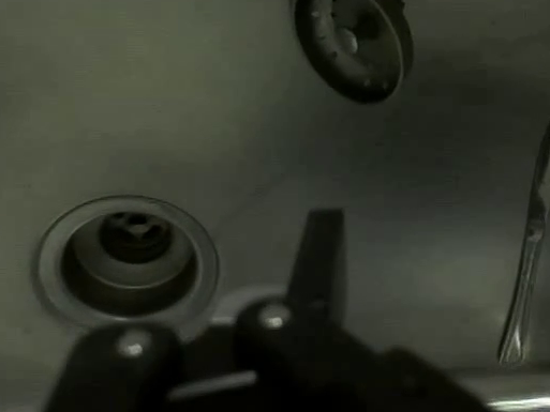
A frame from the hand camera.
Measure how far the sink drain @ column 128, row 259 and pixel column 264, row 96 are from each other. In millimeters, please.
~179 mm

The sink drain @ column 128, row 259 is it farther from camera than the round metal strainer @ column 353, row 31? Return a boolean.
true

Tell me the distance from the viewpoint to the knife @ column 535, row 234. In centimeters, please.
Estimated at 56 cm.

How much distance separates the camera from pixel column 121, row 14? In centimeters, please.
Maybe 46 cm.

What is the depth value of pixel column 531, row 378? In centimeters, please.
The depth is 63 cm.

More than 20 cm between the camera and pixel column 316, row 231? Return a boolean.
false

